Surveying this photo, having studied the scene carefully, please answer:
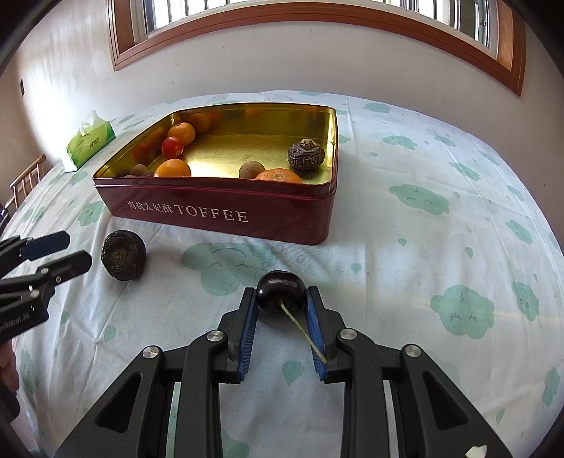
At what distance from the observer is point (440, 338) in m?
0.10

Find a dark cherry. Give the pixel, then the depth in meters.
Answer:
(281,289), 0.111 meters

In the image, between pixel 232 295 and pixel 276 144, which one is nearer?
pixel 232 295

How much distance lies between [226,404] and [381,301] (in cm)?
11.0

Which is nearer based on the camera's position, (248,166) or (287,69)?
(248,166)

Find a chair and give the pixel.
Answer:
(21, 181)

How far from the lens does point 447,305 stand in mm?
116

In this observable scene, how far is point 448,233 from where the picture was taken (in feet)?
0.52

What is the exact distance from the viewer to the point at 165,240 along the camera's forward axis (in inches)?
6.38

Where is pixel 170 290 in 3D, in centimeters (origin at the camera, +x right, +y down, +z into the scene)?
(-7.6, 3.5, 13.3)

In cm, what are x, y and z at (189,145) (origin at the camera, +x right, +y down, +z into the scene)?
(-13.4, -13.7, 27.5)

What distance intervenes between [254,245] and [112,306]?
0.401ft

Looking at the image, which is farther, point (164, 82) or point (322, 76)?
point (164, 82)

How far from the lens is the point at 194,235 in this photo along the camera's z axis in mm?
164

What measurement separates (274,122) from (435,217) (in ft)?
0.73

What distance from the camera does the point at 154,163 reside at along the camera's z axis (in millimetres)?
249

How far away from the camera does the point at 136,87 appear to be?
582 mm

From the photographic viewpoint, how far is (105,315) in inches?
4.59

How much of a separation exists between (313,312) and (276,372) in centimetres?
4.1
